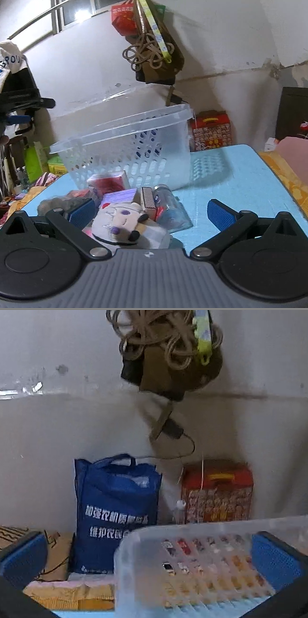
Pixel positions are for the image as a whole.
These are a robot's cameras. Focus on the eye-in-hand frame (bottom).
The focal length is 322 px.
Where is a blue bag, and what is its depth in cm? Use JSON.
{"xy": [116, 500], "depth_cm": 92.8}
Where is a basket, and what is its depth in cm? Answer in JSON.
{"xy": [235, 543], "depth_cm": 33.4}
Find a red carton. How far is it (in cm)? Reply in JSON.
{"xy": [217, 496], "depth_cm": 112.3}
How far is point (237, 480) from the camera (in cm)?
114.1
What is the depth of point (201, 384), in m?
0.857
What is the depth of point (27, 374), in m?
0.921
